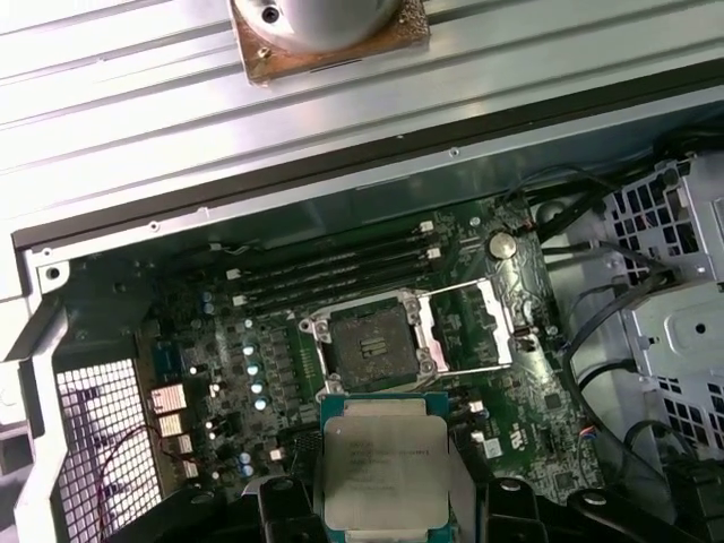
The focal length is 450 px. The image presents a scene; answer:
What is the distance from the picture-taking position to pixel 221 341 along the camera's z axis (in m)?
0.34

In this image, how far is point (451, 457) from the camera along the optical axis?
146 mm

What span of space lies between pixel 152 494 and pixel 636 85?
35.6cm

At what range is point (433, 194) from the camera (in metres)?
0.30

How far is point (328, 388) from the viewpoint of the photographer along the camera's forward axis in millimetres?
333

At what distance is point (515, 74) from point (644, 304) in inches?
8.61

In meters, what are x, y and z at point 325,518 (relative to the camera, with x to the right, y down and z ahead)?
(-0.012, 0.082, 0.150)

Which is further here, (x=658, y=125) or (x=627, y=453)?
(x=627, y=453)

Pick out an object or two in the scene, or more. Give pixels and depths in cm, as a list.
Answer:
- cover (470, 328): 34.1 cm
- cpu (386, 474): 15.1 cm

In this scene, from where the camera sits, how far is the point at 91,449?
24.4 cm

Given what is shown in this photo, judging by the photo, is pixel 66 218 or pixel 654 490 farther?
pixel 654 490

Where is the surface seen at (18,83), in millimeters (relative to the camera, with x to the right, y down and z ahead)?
(-288, -163, 376)

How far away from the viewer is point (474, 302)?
34.2 centimetres

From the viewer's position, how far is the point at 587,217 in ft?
1.19

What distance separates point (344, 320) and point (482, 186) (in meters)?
0.14

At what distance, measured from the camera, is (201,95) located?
377 millimetres

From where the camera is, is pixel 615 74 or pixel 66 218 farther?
pixel 615 74

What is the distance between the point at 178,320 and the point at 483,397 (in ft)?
0.79
